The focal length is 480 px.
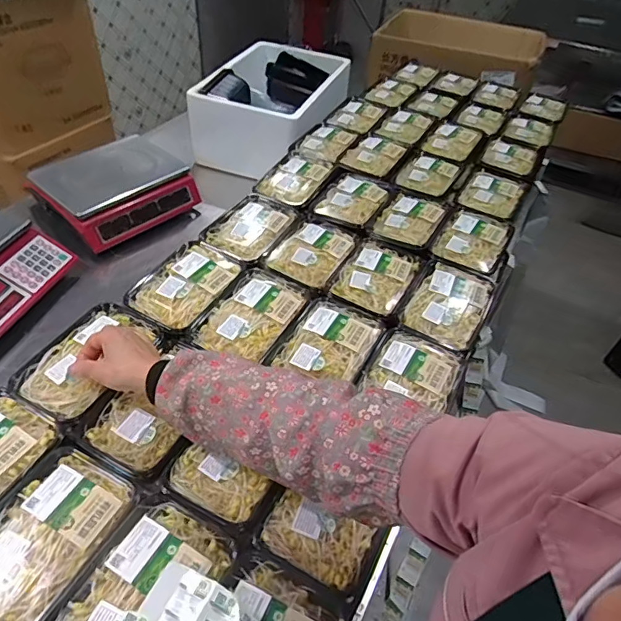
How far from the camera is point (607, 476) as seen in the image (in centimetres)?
23.5

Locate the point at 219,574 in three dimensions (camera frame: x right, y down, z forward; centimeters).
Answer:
(-9.1, 26.3, 47.6)

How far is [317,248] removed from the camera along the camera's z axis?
0.846m

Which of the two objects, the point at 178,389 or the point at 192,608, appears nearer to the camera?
the point at 192,608

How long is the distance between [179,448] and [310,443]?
230 mm

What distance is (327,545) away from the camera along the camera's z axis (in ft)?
1.641

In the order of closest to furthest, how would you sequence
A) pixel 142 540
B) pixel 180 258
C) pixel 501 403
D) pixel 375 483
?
pixel 375 483 → pixel 142 540 → pixel 180 258 → pixel 501 403

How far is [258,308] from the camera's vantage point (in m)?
0.726

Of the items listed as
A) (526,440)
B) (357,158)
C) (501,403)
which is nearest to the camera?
(526,440)

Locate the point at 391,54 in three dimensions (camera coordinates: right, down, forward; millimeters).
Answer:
(285, -898, 1677)

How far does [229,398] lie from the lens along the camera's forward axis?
1.552ft

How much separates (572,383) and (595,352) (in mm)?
263

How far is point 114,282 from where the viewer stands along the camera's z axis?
107.5 centimetres

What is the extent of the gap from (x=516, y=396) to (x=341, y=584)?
1.596 meters

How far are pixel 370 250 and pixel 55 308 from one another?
64.1 cm

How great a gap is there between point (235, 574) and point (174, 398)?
0.183 meters

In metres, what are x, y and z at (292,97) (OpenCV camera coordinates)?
(-0.053, -0.638, 1.430)

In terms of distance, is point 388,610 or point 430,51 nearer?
point 388,610

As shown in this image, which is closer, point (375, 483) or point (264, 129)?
point (375, 483)

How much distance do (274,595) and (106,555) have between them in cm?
17.2

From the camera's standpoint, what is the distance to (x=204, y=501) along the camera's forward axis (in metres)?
0.524

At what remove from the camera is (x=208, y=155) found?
1361 mm

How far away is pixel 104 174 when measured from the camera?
3.774 feet
